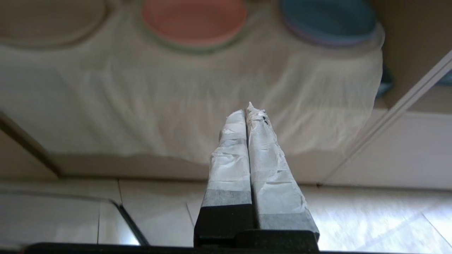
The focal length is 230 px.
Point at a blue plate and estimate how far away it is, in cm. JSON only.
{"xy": [339, 20], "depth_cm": 48.2}
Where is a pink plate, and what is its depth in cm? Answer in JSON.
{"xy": [198, 23], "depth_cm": 43.6}
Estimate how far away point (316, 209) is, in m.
0.76
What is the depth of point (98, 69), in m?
0.38
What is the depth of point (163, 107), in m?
0.42
